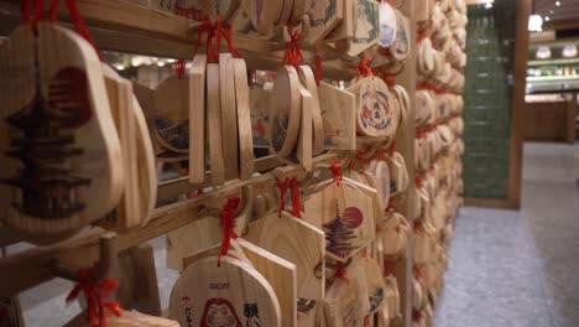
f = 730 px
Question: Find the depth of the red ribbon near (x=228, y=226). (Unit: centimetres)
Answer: 52.3 cm.

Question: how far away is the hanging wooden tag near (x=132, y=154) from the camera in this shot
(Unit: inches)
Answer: 15.4 in.

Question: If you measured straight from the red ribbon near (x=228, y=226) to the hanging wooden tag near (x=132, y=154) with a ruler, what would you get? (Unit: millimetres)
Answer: 146 mm.

